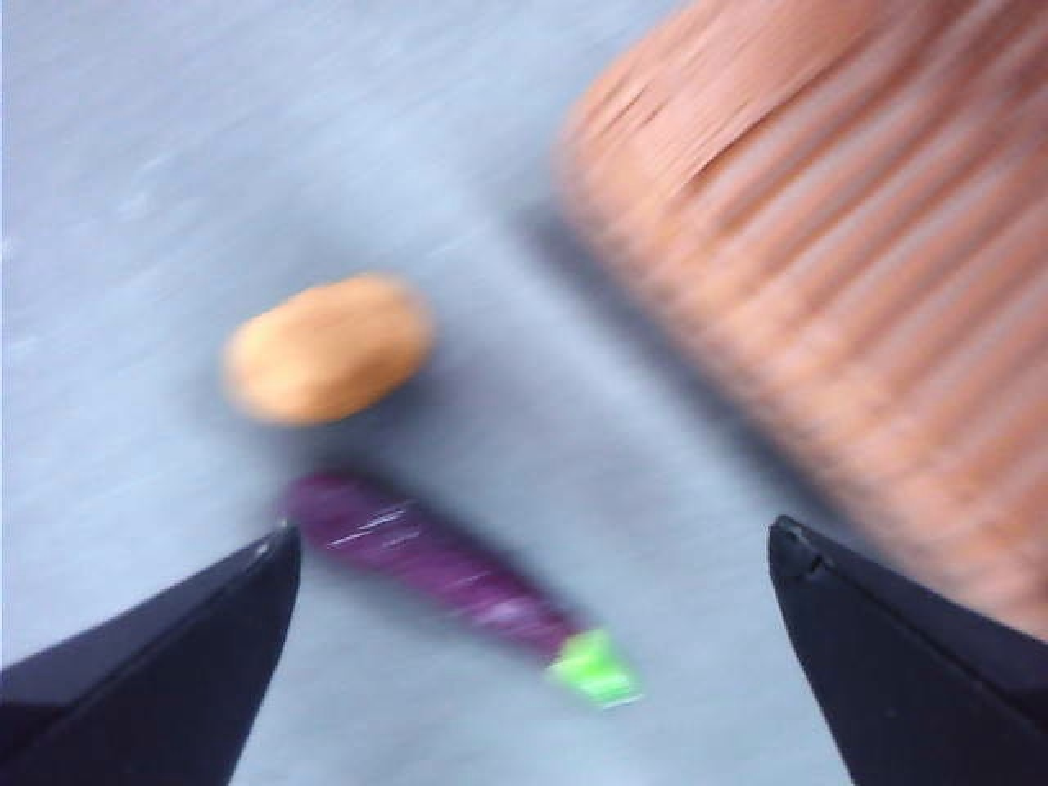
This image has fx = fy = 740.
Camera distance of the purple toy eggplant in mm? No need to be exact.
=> Approximately 320 mm.
